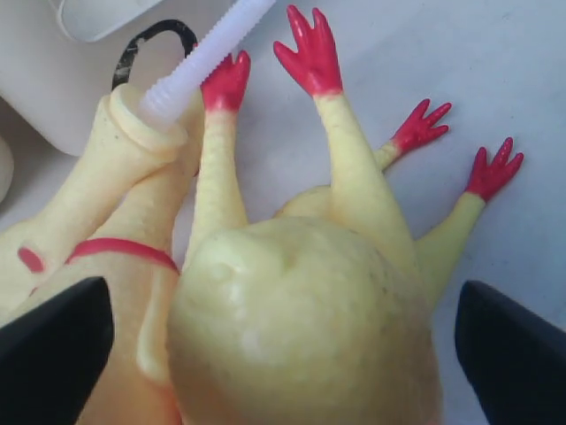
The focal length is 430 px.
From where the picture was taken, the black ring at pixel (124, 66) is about 24.8 cm away.
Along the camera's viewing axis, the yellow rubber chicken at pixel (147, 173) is 20.3 cm out.
